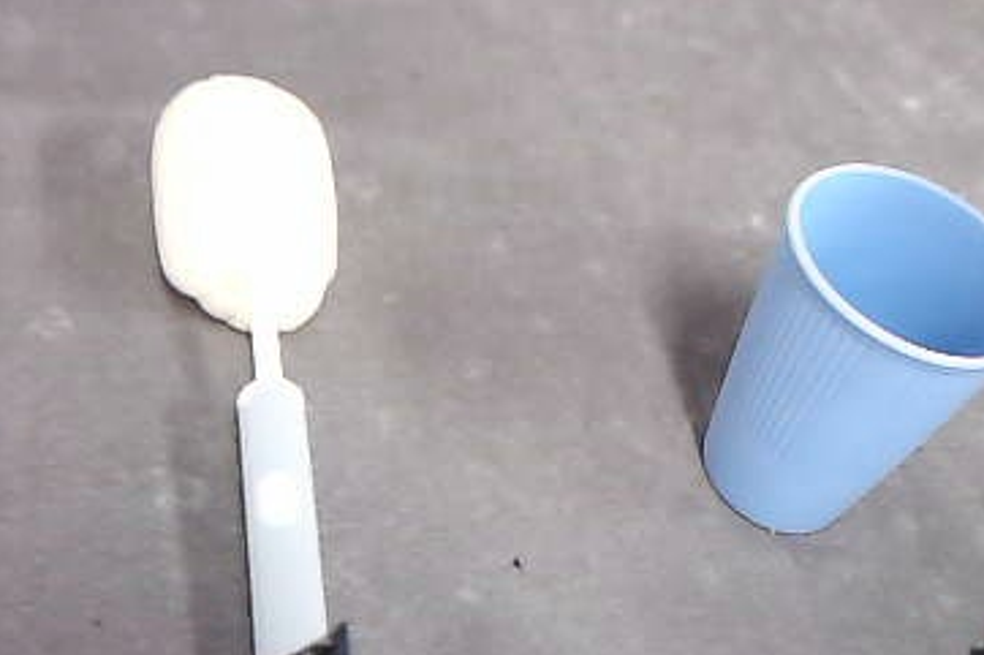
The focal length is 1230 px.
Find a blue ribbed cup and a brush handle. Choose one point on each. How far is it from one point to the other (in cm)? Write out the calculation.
Blue ribbed cup: pixel (895, 300), depth ≈ 41.5 cm
Brush handle: pixel (284, 563), depth ≈ 33.0 cm
Difference across the image ≈ 19.6 cm
Depth difference = 41.5 - 33.0 = 8.5 cm
Straight-line distance = √(difference across the image² + depth difference²) = √(19.6² + 8.5²) = 21.4 cm
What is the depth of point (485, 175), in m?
0.487
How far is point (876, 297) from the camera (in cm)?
41.8
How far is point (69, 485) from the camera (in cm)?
34.6
